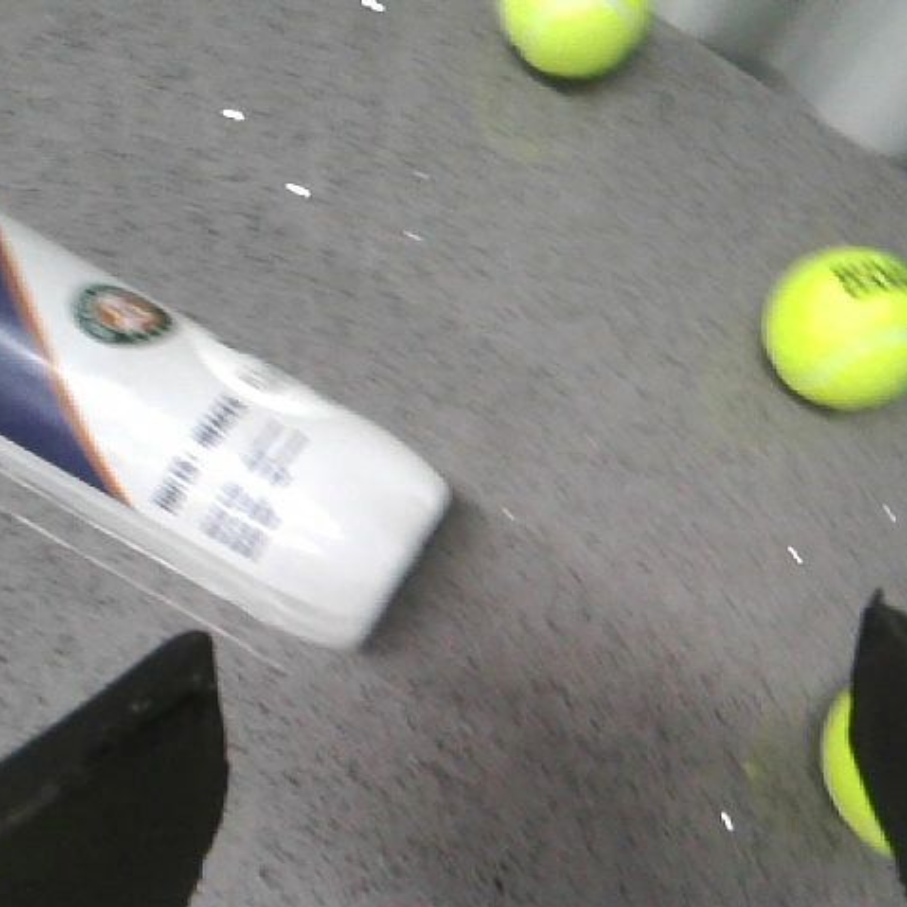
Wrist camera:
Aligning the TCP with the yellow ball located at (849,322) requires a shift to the right.
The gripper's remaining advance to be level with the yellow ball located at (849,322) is 27.0 cm.
